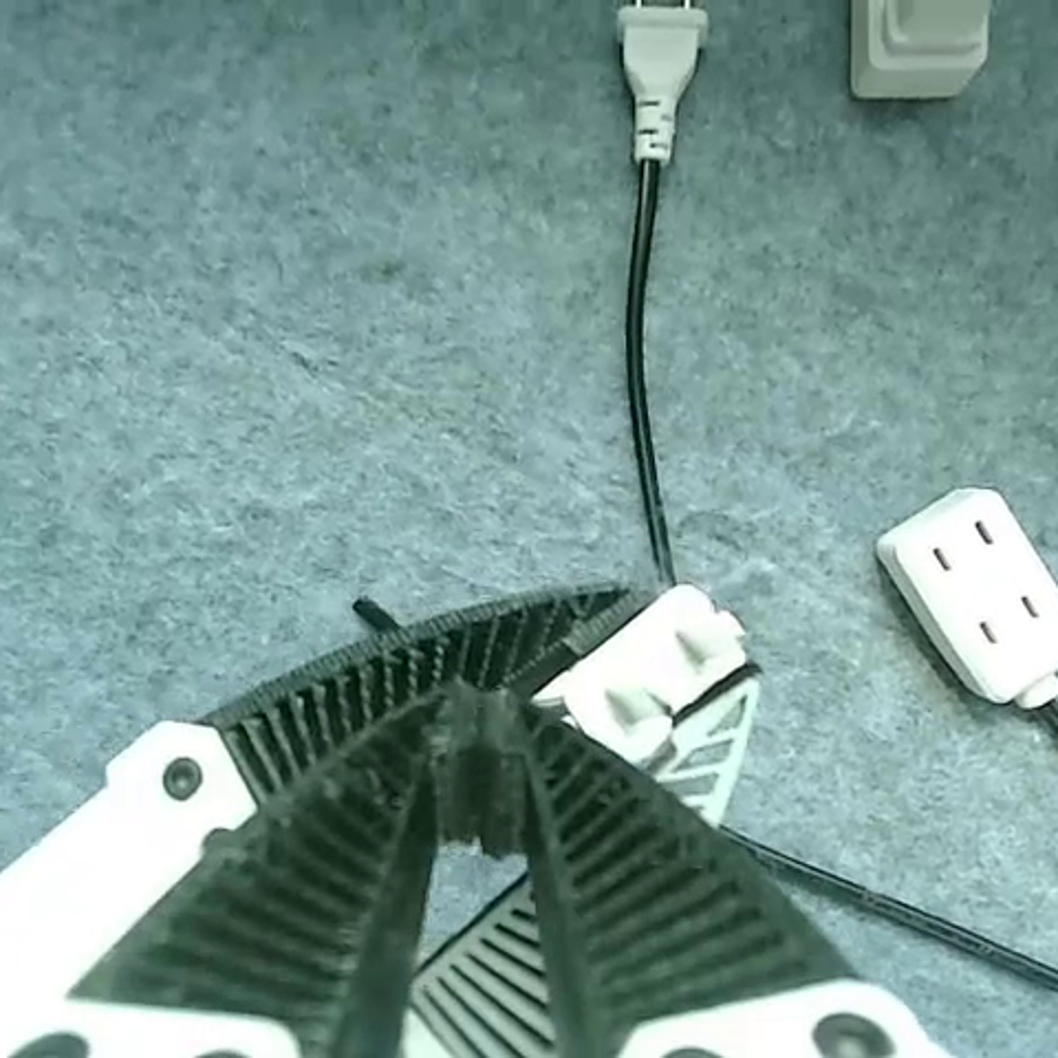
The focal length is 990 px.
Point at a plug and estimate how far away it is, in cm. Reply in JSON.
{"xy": [964, 563], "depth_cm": 24.5}
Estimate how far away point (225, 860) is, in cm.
8.9
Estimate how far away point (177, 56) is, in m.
0.278
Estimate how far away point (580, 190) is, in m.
0.272
